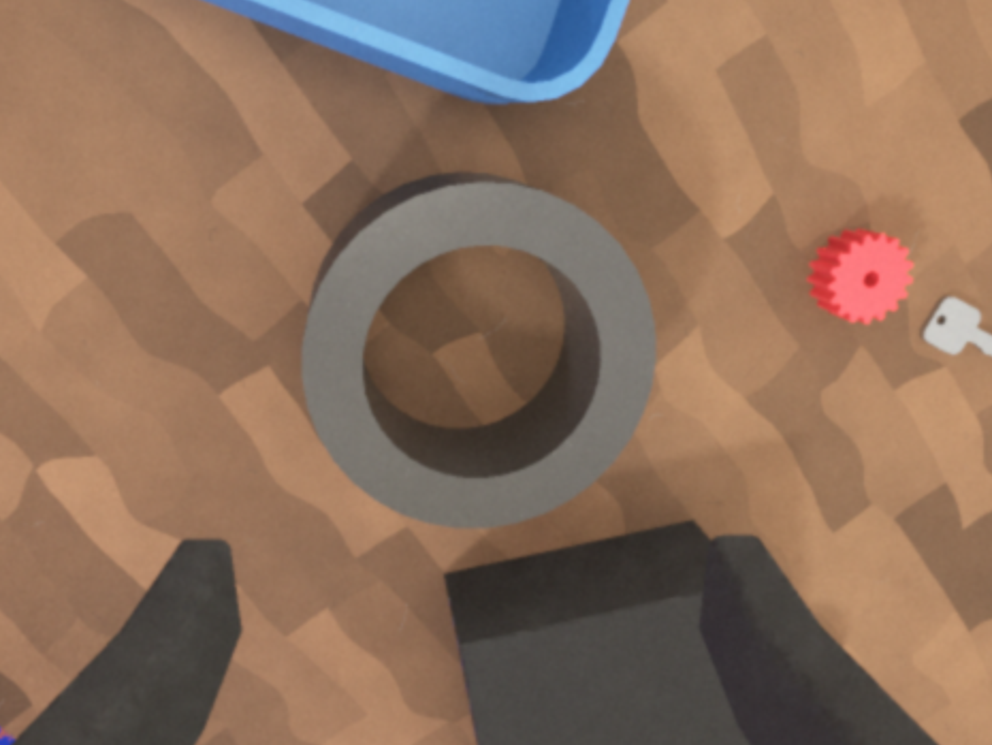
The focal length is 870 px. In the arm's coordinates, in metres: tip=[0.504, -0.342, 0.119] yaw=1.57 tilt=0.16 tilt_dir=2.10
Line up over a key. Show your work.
Key: at (963, 331)
Spot straight below the gripper: (406, 357)
Offset right in the image ~ 0.219 m
Offset up in the image ~ 0.000 m
Image right, in the arm's axes = (cos(yaw), sin(yaw)) = (cos(1.57), sin(1.57)) = (0.001, 1.000)
Image up, in the arm's axes = (-sin(yaw), cos(yaw)) = (-1.000, 0.001)
Move = offset right * image right + offset up * image up = 0.219 * (0.001, 1.000) + 0.000 * (-1.000, 0.001) = (0.000, 0.219) m
Goal = tip + move = (0.504, -0.342) + (0.000, 0.219) = (0.504, -0.123) m
Distance to move = sqrt(0.000**2 + 0.219**2) = 0.219 m
Lined up before the move (within 0.02 m)? 0.219 >= 0.02, so no
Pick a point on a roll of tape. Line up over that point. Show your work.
Roll of tape: at (538, 432)
Spot straight below the gripper: (406, 357)
Offset right in the image ~ 0.043 m
Offset up in the image ~ -0.021 m
Image right, in the arm's axes = (cos(yaw), sin(yaw)) = (cos(1.57), sin(1.57)) = (0.001, 1.000)
Image up, in the arm's axes = (-sin(yaw), cos(yaw)) = (-1.000, 0.001)
Move = offset right * image right + offset up * image up = 0.043 * (0.001, 1.000) + (-0.021) * (-1.000, 0.001) = (0.021, 0.043) m
Goal = tip + move = (0.504, -0.342) + (0.021, 0.043) = (0.525, -0.299) m
Distance to move = sqrt(0.021**2 + 0.043**2) = 0.048 m
Lined up before the move (within 0.02 m)? 0.048 >= 0.02, so no
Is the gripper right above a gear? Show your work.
Gear: at (860, 276)
Spot straight below the gripper: (406, 357)
Offset right in the image ~ 0.165 m
Offset up in the image ~ 0.027 m
Image right, in the arm's axes = (cos(yaw), sin(yaw)) = (cos(1.57), sin(1.57)) = (0.001, 1.000)
Image up, in the arm's axes = (-sin(yaw), cos(yaw)) = (-1.000, 0.001)
Move = offset right * image right + offset up * image up = 0.165 * (0.001, 1.000) + 0.027 * (-1.000, 0.001) = (-0.027, 0.165) m
Goal = tip + move = (0.504, -0.342) + (-0.027, 0.165) = (0.477, -0.177) m
Distance to move = sqrt((-0.027)**2 + 0.165**2) = 0.167 m
Lined up (within 0.02 m)? 0.167 >= 0.02, so no
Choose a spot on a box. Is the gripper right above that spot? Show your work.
Box: at (604, 724)
Spot straight below the gripper: (406, 357)
Offset right in the image ~ 0.065 m
Offset up in the image ~ -0.129 m
Image right, in the arm's axes = (cos(yaw), sin(yaw)) = (cos(1.57), sin(1.57)) = (0.001, 1.000)
Image up, in the arm's axes = (-sin(yaw), cos(yaw)) = (-1.000, 0.001)
Move = offset right * image right + offset up * image up = 0.065 * (0.001, 1.000) + (-0.129) * (-1.000, 0.001) = (0.129, 0.065) m
Goal = tip + move = (0.504, -0.342) + (0.129, 0.065) = (0.633, -0.277) m
Distance to move = sqrt(0.129**2 + 0.065**2) = 0.144 m
Lined up (within 0.02 m)? 0.144 >= 0.02, so no
